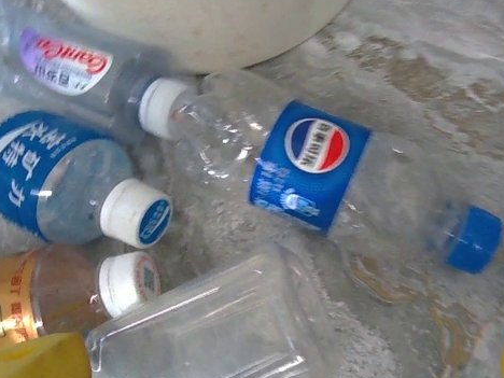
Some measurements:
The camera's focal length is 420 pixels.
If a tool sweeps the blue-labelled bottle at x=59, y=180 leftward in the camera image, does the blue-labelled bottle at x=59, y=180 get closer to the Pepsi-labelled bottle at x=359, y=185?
No
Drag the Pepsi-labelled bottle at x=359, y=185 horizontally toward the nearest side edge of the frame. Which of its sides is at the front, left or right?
Right
